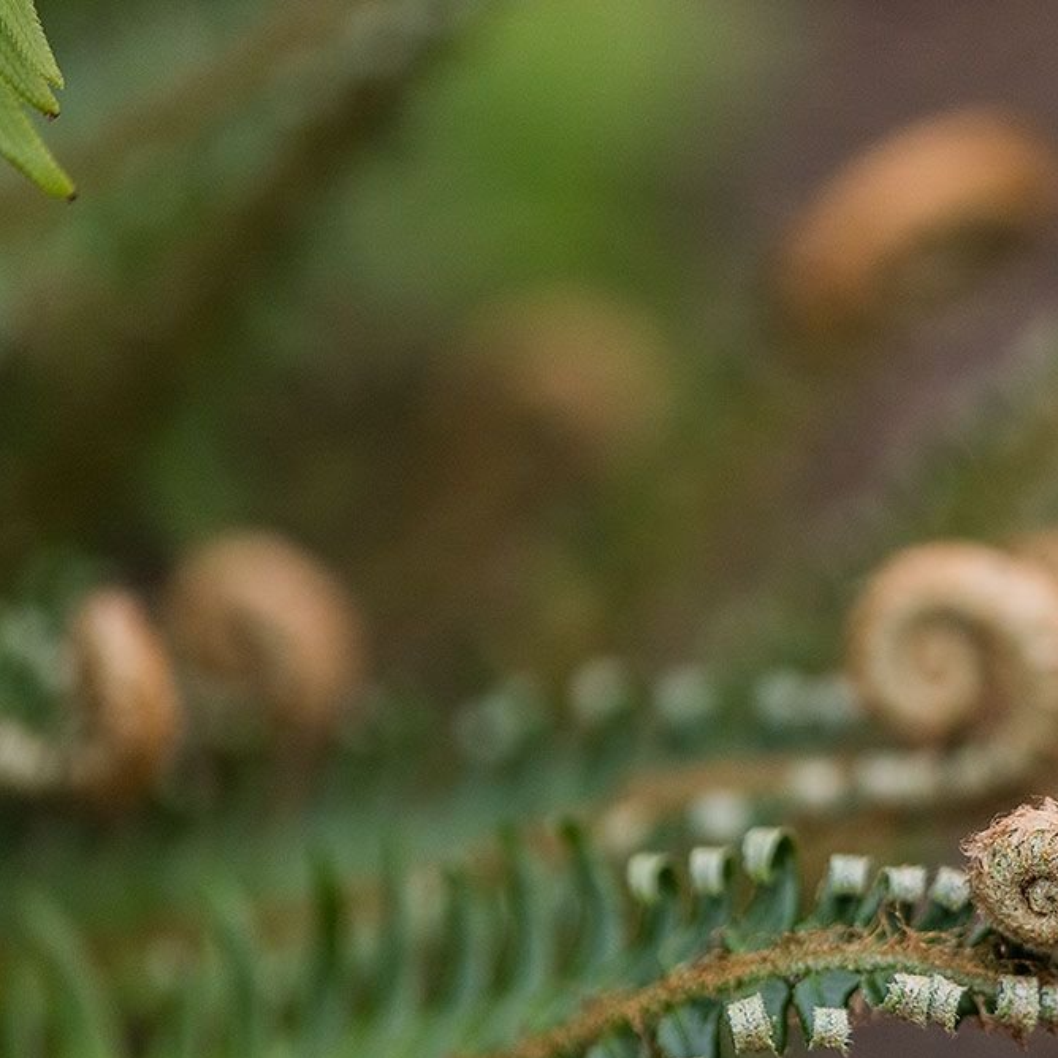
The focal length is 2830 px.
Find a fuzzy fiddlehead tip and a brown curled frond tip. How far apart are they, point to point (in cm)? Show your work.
Fuzzy fiddlehead tip: pixel (976, 656), depth: about 25.6 cm
Brown curled frond tip: pixel (917, 222), depth: about 30.7 cm
Gap in the image plane: about 4.7 cm
Depth gap = 30.7 - 25.6 = 5.1 cm
Straight-line distance = sqrt(gap in the image plane^2 + depth gap^2) = sqrt(4.7^2 + 5.1^2) = 6.9 cm
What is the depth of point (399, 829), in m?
0.290
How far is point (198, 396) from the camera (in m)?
0.317
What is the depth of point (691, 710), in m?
0.281
